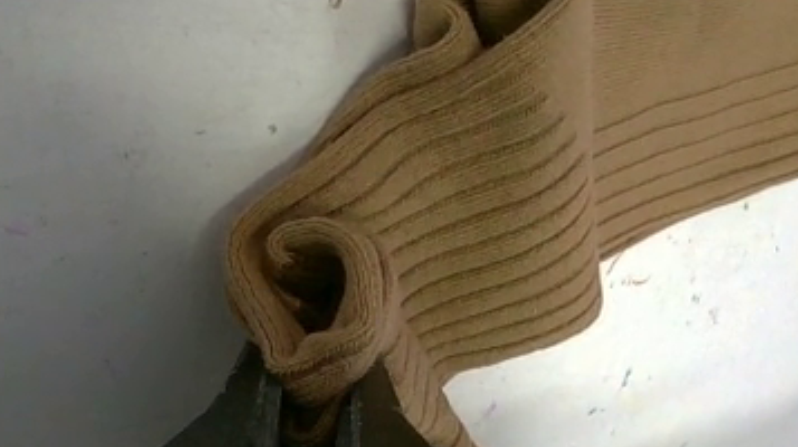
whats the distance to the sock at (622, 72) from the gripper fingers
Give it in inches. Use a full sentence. The distance separating the sock from the fingertips is 3.6 in.
